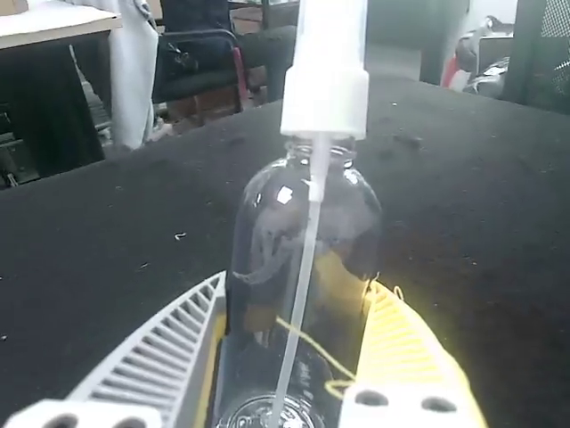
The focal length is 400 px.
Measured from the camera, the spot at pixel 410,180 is 28.4 cm away.
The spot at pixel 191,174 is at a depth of 31.1 cm.
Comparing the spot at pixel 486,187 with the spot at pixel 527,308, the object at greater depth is the spot at pixel 486,187.
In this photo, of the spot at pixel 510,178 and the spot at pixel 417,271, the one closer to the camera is the spot at pixel 417,271.
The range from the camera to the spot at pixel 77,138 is 102.8 cm.
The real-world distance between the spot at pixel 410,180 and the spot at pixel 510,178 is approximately 6.7 cm.
